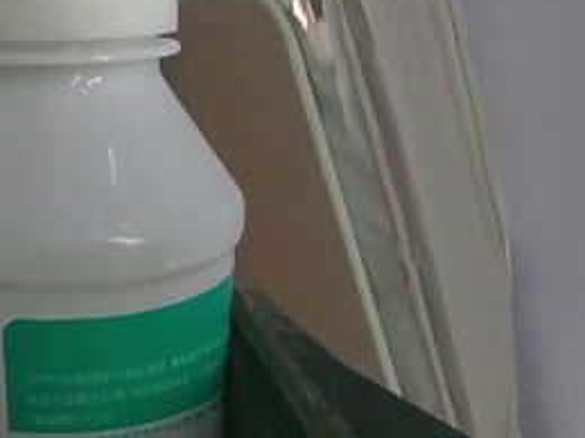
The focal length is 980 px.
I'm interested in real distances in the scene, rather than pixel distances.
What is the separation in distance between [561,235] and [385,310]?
0.227 metres

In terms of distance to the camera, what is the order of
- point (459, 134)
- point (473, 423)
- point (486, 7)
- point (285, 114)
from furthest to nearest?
point (486, 7) > point (459, 134) > point (473, 423) > point (285, 114)

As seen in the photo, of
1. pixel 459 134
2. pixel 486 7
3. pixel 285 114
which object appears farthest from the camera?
pixel 486 7

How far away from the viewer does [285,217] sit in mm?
355

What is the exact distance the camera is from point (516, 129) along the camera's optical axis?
0.544 meters

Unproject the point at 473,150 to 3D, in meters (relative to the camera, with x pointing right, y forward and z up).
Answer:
(0.086, 0.510, 0.035)

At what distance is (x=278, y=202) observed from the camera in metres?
0.353

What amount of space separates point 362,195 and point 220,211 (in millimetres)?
225

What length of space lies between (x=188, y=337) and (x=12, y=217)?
0.025 m

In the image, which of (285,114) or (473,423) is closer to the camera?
(285,114)

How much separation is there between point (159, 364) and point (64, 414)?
0.012 m

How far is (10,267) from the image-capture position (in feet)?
0.333

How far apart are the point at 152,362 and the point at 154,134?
1.01 inches

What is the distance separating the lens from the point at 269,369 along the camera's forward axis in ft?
0.348

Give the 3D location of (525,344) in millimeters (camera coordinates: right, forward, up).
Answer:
(129, 606, -72)

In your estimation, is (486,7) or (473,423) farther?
(486,7)

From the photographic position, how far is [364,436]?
8.9cm

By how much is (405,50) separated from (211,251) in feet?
0.919

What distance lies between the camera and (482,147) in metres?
0.529

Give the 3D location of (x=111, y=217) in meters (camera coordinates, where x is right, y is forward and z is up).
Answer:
(-0.020, 0.104, 0.000)

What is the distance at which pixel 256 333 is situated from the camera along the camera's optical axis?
11.8 centimetres

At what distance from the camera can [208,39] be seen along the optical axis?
32.8cm
